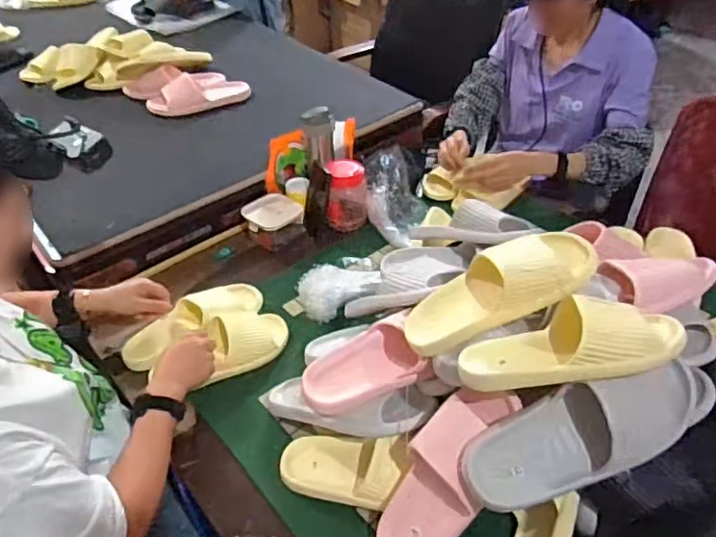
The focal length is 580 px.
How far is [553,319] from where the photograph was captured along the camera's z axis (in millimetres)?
654

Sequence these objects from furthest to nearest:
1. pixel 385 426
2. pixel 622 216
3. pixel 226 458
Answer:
pixel 622 216 > pixel 226 458 > pixel 385 426

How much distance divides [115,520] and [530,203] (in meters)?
0.954

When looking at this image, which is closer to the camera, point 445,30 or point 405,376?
point 405,376

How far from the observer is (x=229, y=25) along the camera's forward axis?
183.3cm

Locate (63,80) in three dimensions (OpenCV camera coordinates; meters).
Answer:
(-0.738, -0.472, 1.453)

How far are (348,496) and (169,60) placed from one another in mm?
1154

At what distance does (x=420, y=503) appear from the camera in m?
0.705

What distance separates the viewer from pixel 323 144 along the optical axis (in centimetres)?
118.6

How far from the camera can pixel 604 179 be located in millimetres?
1172

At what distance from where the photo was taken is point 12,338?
2.548ft

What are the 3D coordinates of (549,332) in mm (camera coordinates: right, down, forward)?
(217, 73, 657)

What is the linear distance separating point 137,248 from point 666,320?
917mm

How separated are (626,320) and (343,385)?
351mm

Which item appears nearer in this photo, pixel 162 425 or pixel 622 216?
pixel 162 425

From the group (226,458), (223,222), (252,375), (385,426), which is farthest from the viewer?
(223,222)

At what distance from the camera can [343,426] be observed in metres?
0.762

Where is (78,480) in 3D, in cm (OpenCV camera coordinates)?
(-32.7, 24.8, 67.7)

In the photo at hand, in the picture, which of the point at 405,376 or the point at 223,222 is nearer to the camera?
the point at 405,376

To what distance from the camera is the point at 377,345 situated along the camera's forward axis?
790 mm

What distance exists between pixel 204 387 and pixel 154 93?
858mm

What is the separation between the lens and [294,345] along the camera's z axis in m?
0.977

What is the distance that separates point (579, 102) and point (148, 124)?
3.302ft
